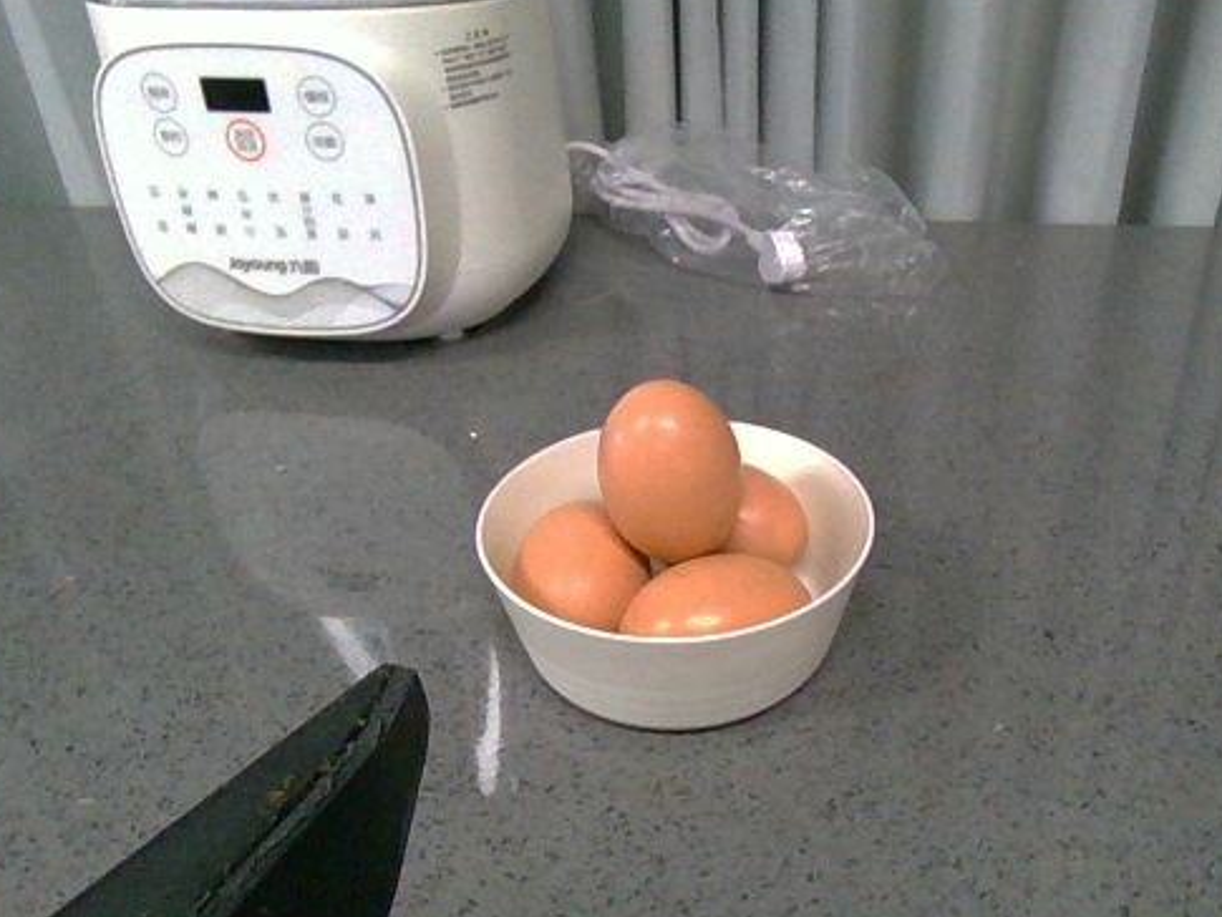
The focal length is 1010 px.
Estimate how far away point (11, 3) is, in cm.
68.1
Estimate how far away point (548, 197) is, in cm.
54.6
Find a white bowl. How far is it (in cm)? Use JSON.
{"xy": [633, 681], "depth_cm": 27.1}
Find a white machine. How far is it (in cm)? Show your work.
Pixel: (331, 114)
Edges: (98, 109), (551, 65)
Size in pixels = √((551 - 98)² + (109 - 65)²) = 455 px
Real size ≈ 20.9 cm
Distance from the camera = focal length · real size / size in pixels = 1010 · 20.9 / 455 = 46.4 cm
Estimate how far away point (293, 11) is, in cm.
41.9
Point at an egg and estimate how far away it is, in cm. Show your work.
Pixel: (666, 449)
Edges: (670, 381), (670, 563)
Size in pixels = 563 - 381 = 182 px
Real size ≈ 5.4 cm
Distance from the camera = focal length · real size / size in pixels = 1010 · 5.4 / 182 = 30.0 cm
